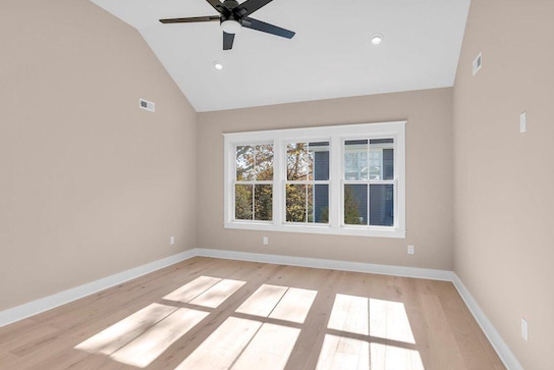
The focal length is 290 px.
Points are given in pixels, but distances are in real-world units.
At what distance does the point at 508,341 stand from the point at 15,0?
499 cm

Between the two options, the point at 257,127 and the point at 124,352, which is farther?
the point at 257,127

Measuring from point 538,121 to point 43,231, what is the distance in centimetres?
415

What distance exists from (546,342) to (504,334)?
674mm

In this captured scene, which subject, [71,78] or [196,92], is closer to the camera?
[71,78]

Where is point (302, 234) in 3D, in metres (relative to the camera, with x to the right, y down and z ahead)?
(0.41, 0.80, 4.68)

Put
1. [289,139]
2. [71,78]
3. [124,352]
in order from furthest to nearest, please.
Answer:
[289,139], [71,78], [124,352]

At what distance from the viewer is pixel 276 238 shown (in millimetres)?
4843

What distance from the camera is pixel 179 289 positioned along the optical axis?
3558mm

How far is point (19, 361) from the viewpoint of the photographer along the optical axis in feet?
6.87

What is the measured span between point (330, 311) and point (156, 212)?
293 centimetres

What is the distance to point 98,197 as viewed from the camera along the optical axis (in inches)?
140

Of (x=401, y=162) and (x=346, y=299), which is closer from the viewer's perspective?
(x=346, y=299)

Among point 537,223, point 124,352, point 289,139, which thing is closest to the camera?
point 537,223

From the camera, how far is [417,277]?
4052 mm

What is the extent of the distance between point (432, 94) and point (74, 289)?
5.06 metres

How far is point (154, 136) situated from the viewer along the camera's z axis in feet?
14.4

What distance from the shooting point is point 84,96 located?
11.1ft

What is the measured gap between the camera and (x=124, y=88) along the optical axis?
154 inches

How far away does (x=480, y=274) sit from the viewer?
277 centimetres

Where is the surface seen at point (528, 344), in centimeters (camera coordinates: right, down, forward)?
(153, 97, 177)

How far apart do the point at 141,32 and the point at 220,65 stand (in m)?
1.13

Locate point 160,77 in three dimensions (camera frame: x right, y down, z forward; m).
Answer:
(-1.78, -1.63, 4.52)
